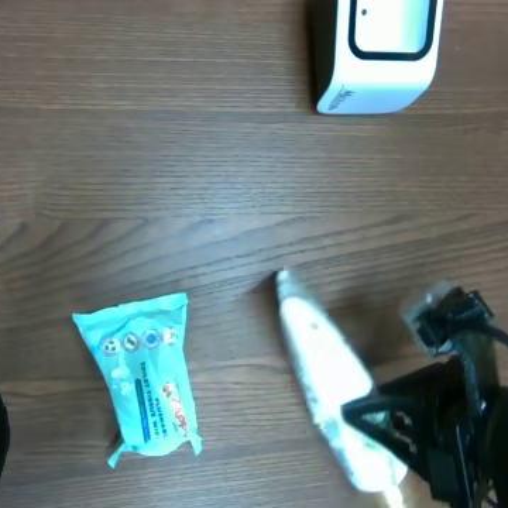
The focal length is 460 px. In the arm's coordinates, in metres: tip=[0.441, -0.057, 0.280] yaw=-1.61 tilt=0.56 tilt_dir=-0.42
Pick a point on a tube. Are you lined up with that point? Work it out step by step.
Tube: at (321, 370)
Spot straight below the gripper: (161, 318)
Gap right in the image ≈ 0.126 m
Gap up in the image ≈ -0.041 m
Image right, in the arm's axes = (cos(yaw), sin(yaw)) = (cos(-1.61), sin(-1.61)) = (-0.039, -0.999)
Image up, in the arm's axes = (-sin(yaw), cos(yaw)) = (0.999, -0.039)
Move = gap right × image right + gap up × image up = 0.126 × (-0.039, -0.999) + (-0.041) × (0.999, -0.039) = (-0.046, -0.124) m
Goal = tip + move = (0.441, -0.057) + (-0.046, -0.124) = (0.395, -0.181) m
Length of the move = √((-0.046)² + (-0.124)²) = 0.132 m
Lined up (within 0.02 m)? 0.132 ≥ 0.02, so no
